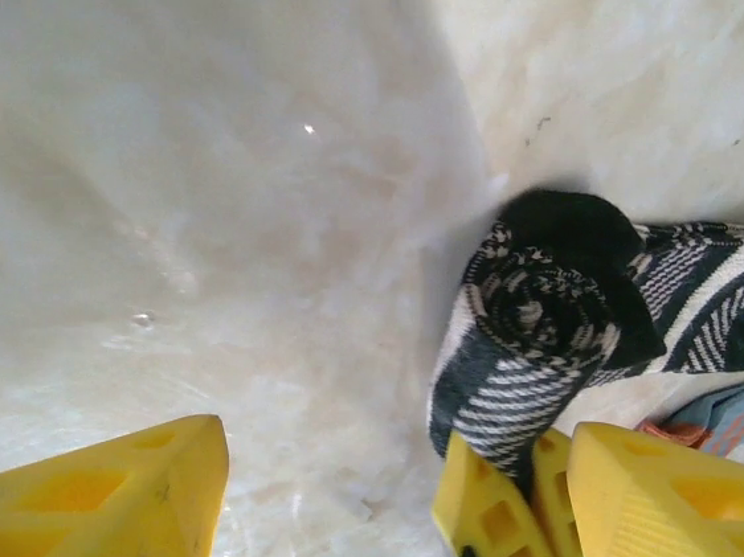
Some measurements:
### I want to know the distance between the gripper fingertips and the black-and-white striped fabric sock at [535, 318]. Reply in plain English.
The gap between the jaw tips and the black-and-white striped fabric sock at [535, 318] is about 0.053 metres.

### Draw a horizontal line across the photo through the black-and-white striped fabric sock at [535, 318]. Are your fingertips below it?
Yes.

